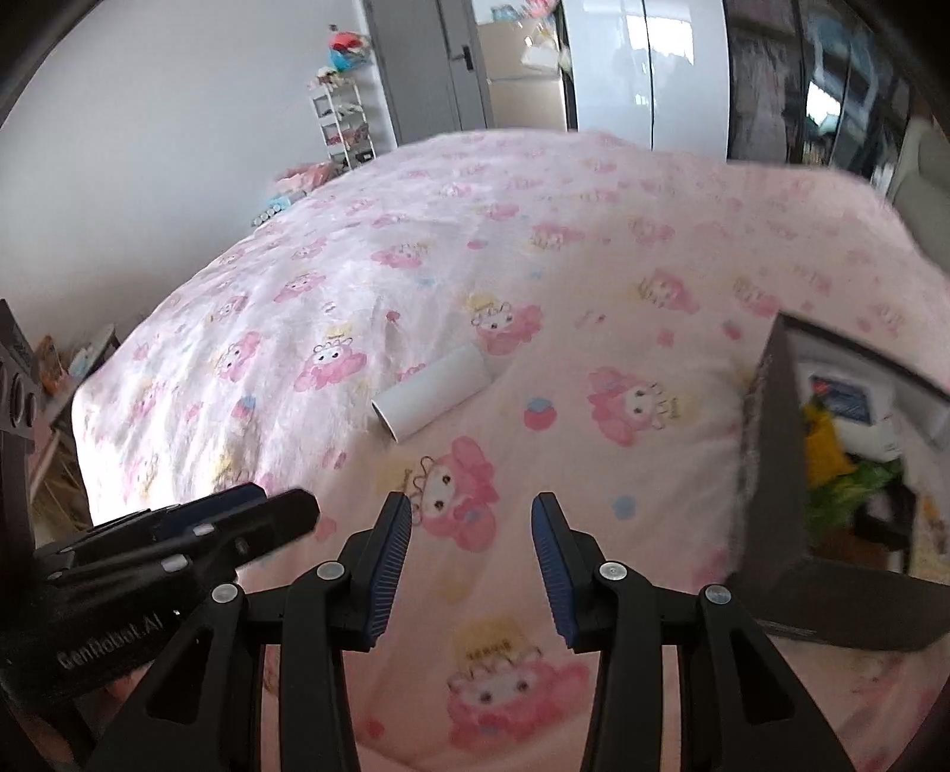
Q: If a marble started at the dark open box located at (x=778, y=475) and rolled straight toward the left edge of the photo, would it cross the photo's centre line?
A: yes
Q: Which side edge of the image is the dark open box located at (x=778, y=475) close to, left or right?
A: right
